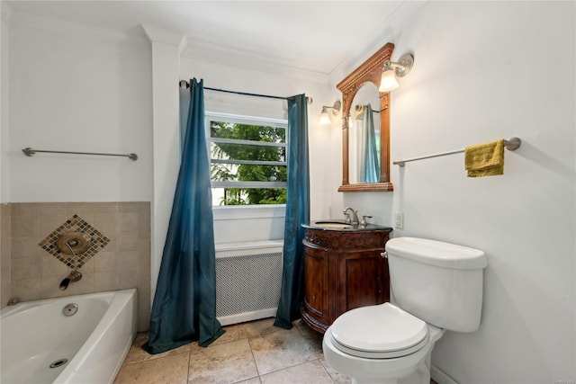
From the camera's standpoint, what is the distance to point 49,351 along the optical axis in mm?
1589

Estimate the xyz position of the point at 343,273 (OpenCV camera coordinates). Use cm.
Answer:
(37, 54, 160)

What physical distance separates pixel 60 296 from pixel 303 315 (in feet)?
5.90

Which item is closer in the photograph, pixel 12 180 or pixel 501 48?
pixel 501 48

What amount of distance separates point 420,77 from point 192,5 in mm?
1552

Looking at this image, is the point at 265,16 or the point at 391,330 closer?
the point at 391,330

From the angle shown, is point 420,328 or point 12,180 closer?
point 420,328

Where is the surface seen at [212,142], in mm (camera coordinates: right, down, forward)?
(-692, -456, 2217)

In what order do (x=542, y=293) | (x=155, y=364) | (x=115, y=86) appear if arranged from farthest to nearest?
(x=115, y=86) → (x=155, y=364) → (x=542, y=293)

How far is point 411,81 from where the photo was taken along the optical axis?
1573 mm

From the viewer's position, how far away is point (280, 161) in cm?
242

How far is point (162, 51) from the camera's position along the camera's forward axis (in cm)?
186

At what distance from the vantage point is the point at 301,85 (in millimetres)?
2383

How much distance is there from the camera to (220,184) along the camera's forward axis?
219 cm

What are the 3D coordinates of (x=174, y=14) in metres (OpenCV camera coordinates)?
(-0.79, -1.23, 1.67)

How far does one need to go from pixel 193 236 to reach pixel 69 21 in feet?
5.87

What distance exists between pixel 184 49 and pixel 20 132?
1312mm

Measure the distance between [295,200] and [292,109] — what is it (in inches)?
32.8

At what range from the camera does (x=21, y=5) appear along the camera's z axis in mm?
1588

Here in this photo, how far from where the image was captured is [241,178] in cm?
229

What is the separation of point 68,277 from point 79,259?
14cm

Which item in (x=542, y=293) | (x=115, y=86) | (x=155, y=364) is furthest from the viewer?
(x=115, y=86)

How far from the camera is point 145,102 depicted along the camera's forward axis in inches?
76.9
